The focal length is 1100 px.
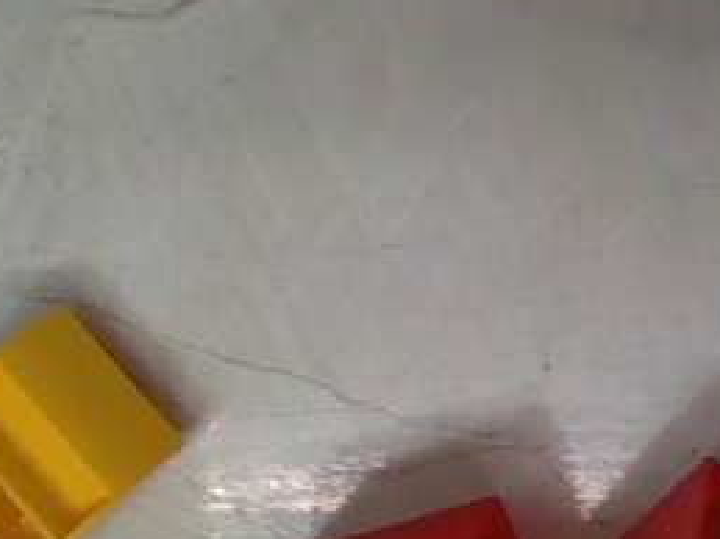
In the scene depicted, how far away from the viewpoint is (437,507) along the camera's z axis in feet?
0.588

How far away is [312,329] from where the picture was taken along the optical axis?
0.591 ft

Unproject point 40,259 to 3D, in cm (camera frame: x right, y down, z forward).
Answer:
(-5.5, -0.2, 19.7)

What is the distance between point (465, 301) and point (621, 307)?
2.4 cm

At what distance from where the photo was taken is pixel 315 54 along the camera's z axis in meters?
0.168

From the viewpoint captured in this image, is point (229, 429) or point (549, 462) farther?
point (229, 429)

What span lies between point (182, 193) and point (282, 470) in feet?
0.162

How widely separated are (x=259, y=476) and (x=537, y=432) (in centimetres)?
5.0

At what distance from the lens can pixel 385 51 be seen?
6.45 inches

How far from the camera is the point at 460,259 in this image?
16.7 centimetres

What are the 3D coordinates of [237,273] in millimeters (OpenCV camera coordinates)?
(-20, 1, 183)

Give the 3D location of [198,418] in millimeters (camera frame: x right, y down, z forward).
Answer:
(-27, 25, 193)

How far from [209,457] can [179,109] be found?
60 millimetres

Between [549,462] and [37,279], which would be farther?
[37,279]

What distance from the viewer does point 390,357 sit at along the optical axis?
0.176 m

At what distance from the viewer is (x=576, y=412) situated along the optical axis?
0.545ft

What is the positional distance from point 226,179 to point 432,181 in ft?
0.115

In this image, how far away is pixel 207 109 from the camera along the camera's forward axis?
0.178 m

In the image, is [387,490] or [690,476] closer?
[690,476]

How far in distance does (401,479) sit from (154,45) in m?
0.081

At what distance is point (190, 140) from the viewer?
0.180m
